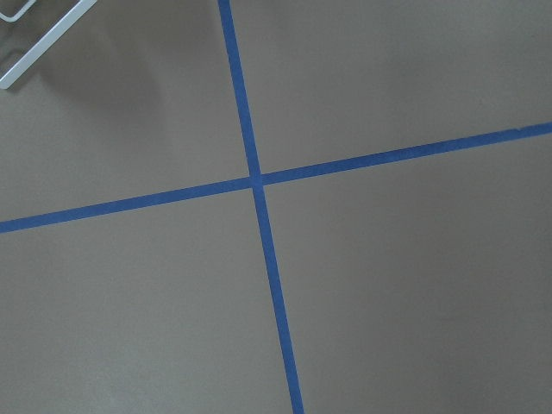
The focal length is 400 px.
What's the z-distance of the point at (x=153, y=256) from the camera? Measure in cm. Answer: 36.0 cm
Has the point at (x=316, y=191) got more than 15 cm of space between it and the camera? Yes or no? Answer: yes
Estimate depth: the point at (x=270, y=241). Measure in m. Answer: 0.357 m
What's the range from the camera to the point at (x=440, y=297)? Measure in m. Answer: 0.359 m
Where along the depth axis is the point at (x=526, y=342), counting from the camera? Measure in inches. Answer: 14.2 in
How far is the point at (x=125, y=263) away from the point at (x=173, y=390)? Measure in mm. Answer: 125 mm
